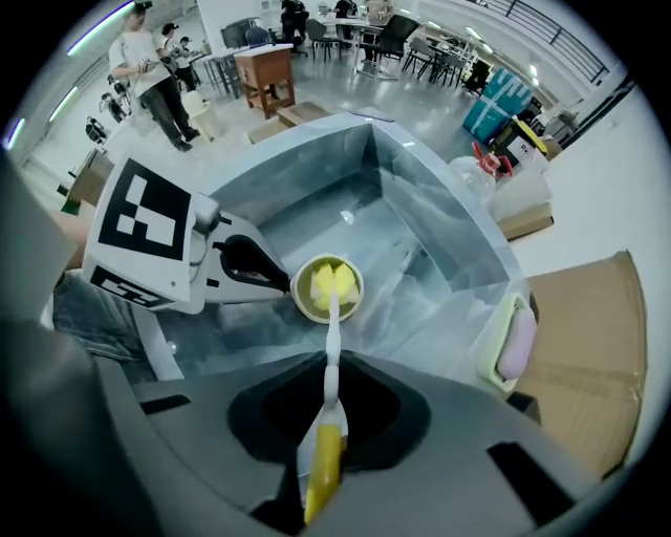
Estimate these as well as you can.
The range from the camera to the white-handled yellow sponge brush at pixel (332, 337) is 11.6 centimeters.
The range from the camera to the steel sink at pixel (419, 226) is 27.3 centimeters.
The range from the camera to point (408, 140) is 19.7 centimeters.
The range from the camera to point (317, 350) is 24.7 centimeters.
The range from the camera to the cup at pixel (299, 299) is 19.5 centimeters.
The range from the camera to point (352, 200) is 29.9 centimeters.
